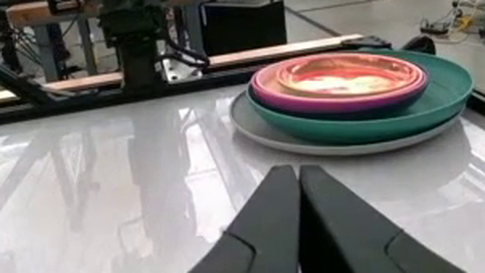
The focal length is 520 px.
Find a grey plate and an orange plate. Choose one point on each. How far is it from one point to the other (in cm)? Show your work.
Grey plate: at (253, 128), depth ~ 56.3 cm
Orange plate: at (350, 75), depth ~ 59.8 cm
Gap in the image plane ~ 12.7 cm
Depth gap = 59.8 - 56.3 = 3.5 cm
Distance = sqrt(gap in the image plane**2 + depth gap**2) = sqrt(12.7**2 + 3.5**2) = 13.2 cm
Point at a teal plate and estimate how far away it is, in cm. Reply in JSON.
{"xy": [440, 104], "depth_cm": 53.1}
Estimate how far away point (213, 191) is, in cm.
47.8
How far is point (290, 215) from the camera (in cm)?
8.1
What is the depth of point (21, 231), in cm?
45.5
